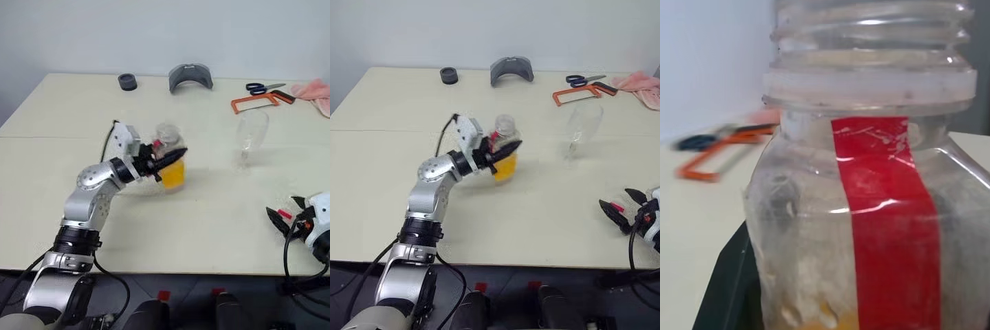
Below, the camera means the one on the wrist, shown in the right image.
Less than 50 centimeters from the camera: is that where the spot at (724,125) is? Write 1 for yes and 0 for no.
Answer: 0
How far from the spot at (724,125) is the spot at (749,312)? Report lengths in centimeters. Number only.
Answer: 67.5
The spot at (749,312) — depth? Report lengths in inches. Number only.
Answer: 2.4
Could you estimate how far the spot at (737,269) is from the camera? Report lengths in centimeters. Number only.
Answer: 6.5
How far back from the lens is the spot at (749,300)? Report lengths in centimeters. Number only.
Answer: 6.1
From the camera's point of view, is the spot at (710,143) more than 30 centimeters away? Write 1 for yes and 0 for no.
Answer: 1
